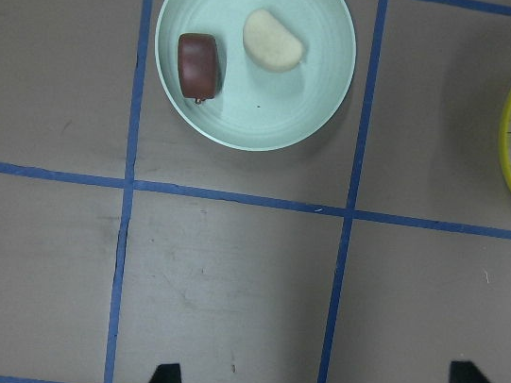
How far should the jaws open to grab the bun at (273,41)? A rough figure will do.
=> about 4 cm
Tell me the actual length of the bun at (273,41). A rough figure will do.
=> about 7 cm
